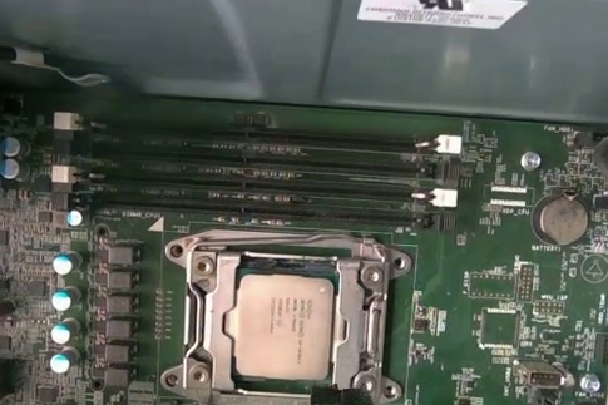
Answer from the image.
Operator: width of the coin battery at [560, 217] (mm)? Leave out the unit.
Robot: 24
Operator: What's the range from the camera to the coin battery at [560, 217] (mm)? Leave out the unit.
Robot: 208
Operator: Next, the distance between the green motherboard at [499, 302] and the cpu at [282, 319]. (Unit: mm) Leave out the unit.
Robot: 95
